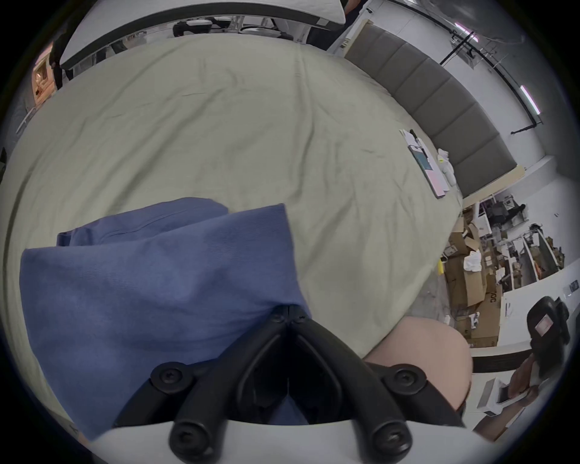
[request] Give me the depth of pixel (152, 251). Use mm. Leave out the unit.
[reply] 94
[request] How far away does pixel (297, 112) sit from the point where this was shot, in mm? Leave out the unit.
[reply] 219
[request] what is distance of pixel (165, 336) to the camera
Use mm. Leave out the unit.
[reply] 83
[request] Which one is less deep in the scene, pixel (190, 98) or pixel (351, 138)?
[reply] pixel (190, 98)
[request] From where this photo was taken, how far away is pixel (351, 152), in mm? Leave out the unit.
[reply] 230
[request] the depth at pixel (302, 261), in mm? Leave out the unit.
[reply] 144
